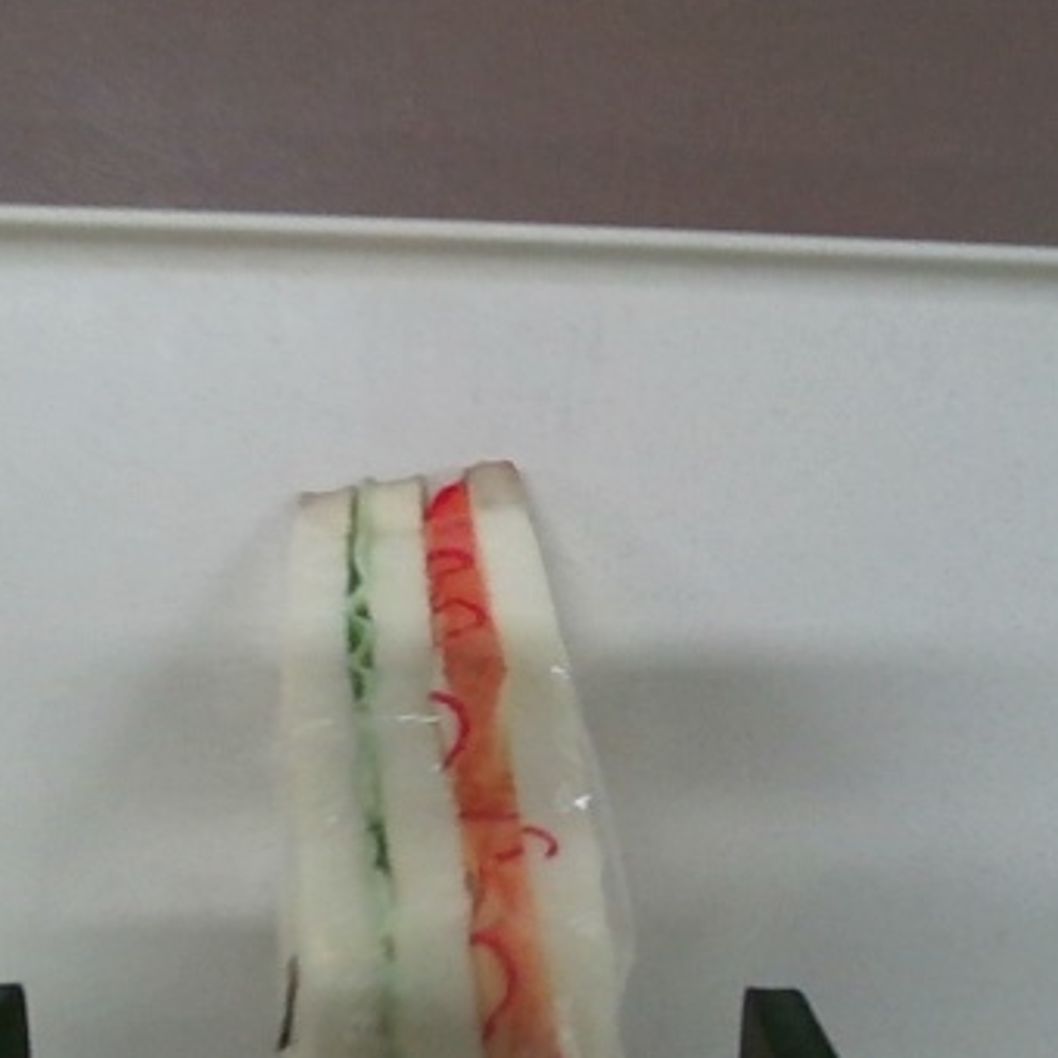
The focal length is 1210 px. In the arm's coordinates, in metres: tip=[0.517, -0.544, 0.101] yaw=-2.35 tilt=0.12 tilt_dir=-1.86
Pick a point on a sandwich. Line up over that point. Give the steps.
Sandwich: pixel (449, 900)
Spot straight below the gripper: (393, 983)
Offset right in the picture ≈ 0.009 m
Offset up in the picture ≈ 0.009 m
Picture right, in the arm's axes = (cos(yaw), sin(yaw)) = (cos(-2.35), sin(-2.35)) = (-0.703, -0.711)
Picture up, in the arm's axes = (-sin(yaw), cos(yaw)) = (0.711, -0.703)
Move = offset right × picture right + offset up × picture up = 0.009 × (-0.703, -0.711) + 0.009 × (0.711, -0.703) = (0.000, -0.013) m
Goal = tip + move = (0.517, -0.544) + (0.000, -0.013) = (0.517, -0.557) m
Distance to move = √(0.000² + (-0.013)²) = 0.013 m
Lined up before the move (within 0.02 m)? 0.013 < 0.02, so yes
